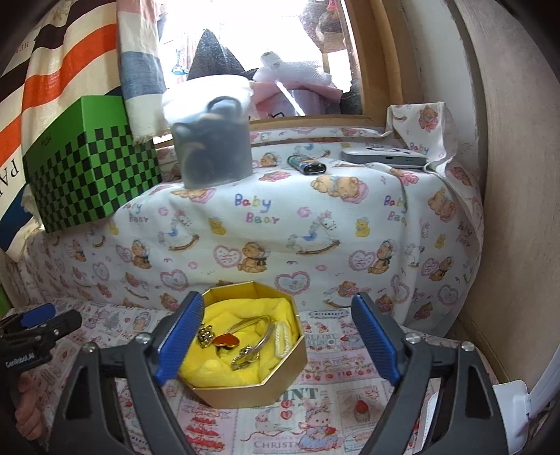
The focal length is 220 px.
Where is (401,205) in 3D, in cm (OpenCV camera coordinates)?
(11.4, -2.8, 17.3)

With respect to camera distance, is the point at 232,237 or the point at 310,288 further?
the point at 310,288

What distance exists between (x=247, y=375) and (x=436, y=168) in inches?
10.22

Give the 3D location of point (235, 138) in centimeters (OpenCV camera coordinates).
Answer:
(-4.0, -9.0, 18.1)

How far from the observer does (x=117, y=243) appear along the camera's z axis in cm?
19.7

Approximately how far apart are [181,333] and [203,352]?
0.099 metres

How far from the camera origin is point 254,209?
0.174 meters

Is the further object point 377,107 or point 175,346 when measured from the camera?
point 377,107

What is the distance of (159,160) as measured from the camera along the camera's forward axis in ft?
0.866

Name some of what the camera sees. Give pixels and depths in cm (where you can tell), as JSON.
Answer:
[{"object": "wall", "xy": [508, 175]}, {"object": "bangle", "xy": [261, 326]}, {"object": "gold octagonal box", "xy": [259, 392], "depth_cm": 11.6}, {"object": "gold charm", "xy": [205, 336], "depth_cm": 17.4}, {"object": "lighter", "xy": [308, 165], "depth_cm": 18.2}]

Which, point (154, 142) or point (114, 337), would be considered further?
point (154, 142)

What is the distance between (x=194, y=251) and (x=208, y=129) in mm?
117

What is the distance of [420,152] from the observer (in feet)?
0.678

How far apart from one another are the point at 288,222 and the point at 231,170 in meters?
0.073

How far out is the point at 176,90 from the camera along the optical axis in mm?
143

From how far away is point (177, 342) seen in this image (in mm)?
77

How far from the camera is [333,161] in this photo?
7.81 inches

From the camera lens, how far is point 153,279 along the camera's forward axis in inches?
8.53
